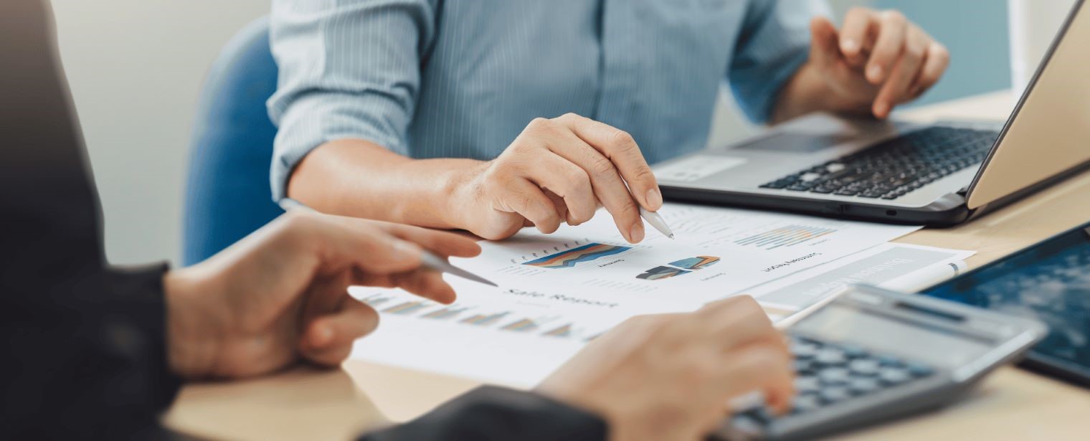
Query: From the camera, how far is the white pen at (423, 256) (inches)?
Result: 24.6 inches
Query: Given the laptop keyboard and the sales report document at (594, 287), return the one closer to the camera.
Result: the sales report document
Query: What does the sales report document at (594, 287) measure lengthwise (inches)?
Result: 11.1 inches
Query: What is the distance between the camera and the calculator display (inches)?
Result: 22.6 inches
